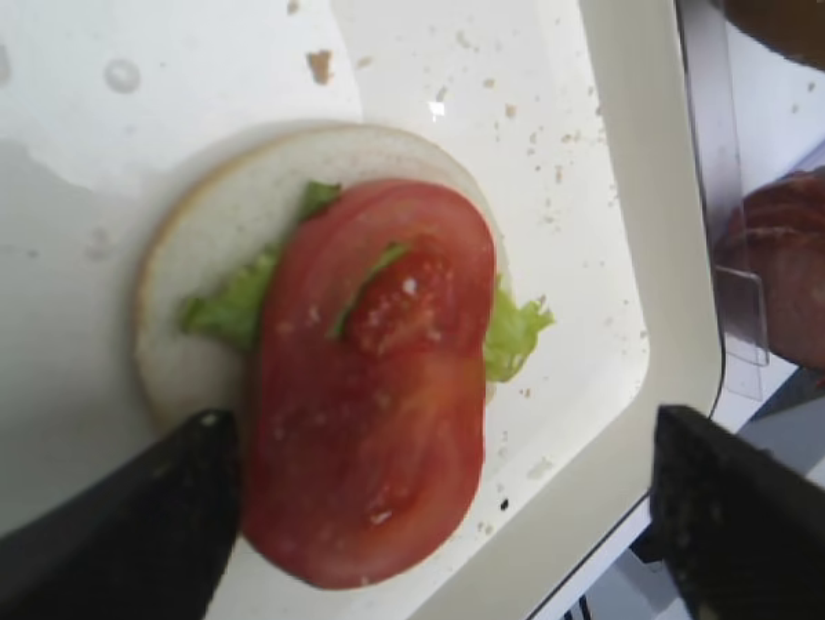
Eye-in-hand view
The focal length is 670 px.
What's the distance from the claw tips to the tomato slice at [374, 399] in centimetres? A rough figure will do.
That's about 3 centimeters.
